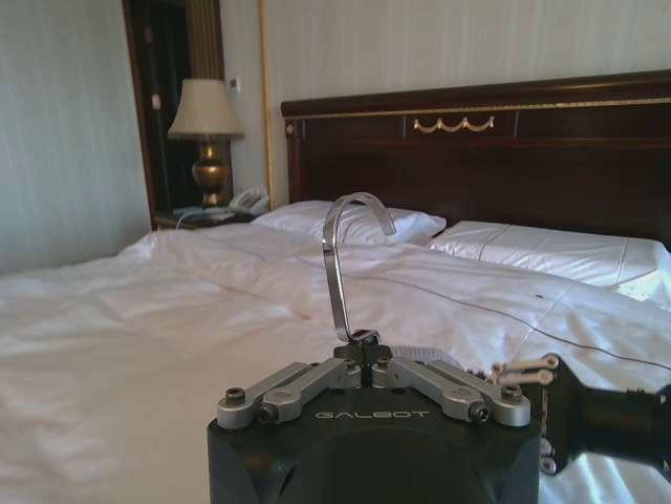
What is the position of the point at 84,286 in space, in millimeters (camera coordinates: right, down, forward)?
(-742, 85, 1200)

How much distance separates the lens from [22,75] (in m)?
2.789

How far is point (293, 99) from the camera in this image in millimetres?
2303

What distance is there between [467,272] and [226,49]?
7.406 ft

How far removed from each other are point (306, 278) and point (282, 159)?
5.094 feet

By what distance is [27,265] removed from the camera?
2.983m

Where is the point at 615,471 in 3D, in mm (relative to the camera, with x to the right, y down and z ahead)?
(350, 271, 516)

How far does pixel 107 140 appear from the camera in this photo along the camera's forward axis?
10.740 ft

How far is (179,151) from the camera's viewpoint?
3550 millimetres

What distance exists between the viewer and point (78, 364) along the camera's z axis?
0.760 metres

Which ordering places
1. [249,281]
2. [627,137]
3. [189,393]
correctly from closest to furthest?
[189,393]
[249,281]
[627,137]

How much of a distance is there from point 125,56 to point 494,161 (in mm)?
3080

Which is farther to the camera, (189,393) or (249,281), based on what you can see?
(249,281)

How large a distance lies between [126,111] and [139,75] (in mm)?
314

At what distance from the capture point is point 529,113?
1.530 m

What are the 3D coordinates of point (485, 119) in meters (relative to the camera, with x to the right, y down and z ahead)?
(0.589, -0.548, 1.634)

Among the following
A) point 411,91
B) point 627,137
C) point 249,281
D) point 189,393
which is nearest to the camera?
point 189,393

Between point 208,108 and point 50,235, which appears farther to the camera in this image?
point 50,235

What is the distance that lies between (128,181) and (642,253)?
354.5cm

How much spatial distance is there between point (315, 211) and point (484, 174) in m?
0.763

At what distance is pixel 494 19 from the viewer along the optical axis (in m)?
1.587

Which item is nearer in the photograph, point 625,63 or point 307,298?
point 307,298

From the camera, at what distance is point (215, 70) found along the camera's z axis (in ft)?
8.681
